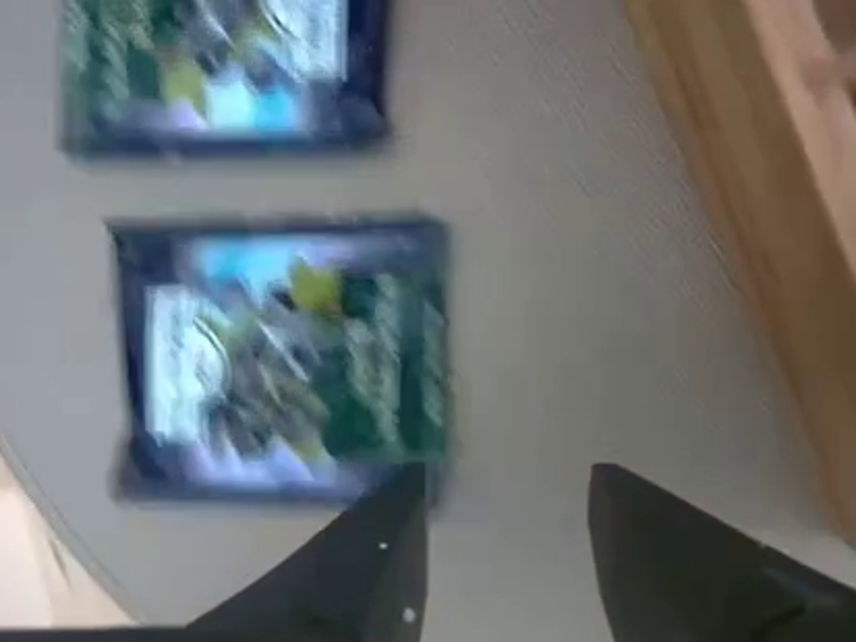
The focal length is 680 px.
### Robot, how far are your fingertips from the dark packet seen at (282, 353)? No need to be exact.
~0.07 m

